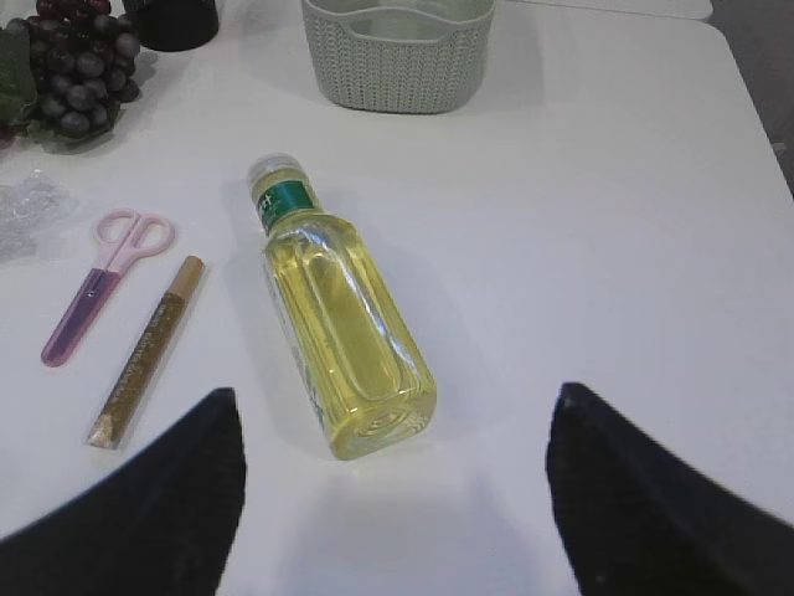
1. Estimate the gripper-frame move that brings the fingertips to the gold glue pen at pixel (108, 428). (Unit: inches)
5.9 inches left, 5.4 inches down and 6.6 inches forward
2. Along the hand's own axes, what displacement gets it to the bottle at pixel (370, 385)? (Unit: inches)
0.4 inches left, 4.1 inches down and 6.1 inches forward
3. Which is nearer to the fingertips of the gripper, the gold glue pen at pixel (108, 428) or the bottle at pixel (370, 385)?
The bottle
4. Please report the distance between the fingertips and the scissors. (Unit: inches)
13.5 inches
